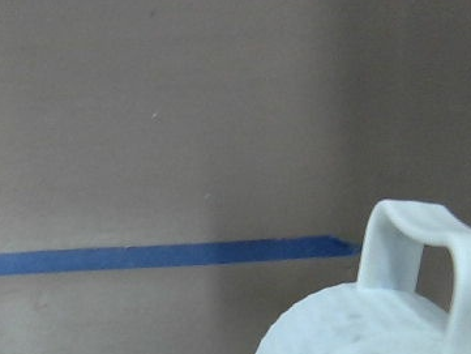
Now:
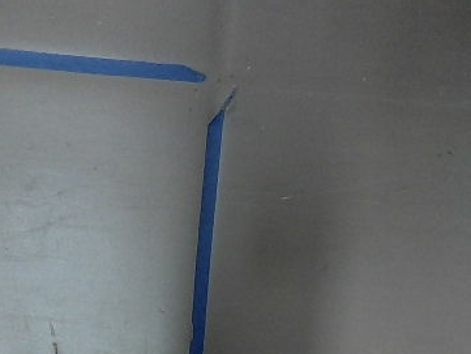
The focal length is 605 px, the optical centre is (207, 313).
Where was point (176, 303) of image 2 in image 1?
out of view
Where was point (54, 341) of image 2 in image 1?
out of view
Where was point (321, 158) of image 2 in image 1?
out of view
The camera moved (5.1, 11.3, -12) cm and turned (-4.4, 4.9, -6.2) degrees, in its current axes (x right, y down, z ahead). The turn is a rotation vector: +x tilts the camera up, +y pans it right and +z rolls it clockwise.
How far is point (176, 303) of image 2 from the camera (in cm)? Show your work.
Match in image 1: out of view, so can't triangulate
Depth by eye ≈ 43.4 cm
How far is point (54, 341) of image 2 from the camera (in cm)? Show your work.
Match in image 1: out of view, so can't triangulate
Depth by eye ≈ 43.8 cm
